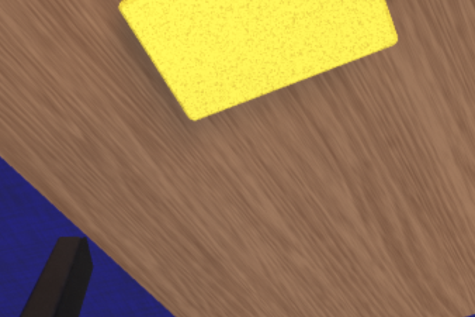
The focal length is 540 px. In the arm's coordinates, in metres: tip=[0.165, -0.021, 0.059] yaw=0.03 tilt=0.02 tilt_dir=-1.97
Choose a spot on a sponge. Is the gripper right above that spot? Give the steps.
Sponge: pixel (262, 4)
Spot straight below the gripper: (271, 6)
Error right in the image ≈ -0.005 m
Error up in the image ≈ 0.000 m
Image right, in the arm's axes = (cos(yaw), sin(yaw)) = (cos(0.03), sin(0.03)) = (1.000, 0.030)
Image up, in the arm's axes = (-sin(yaw), cos(yaw)) = (-0.030, 1.000)
Move = error right × image right + error up × image up = -0.005 × (1.000, 0.030) + 0.000 × (-0.030, 1.000) = (-0.005, 0.000) m
Target = tip + move = (0.165, -0.021) + (-0.005, 0.000) = (0.160, -0.021) m
Length of the move = √((-0.005)² + 0.000²) = 0.005 m
Lined up (within 0.02 m)? 0.005 < 0.02, so yes
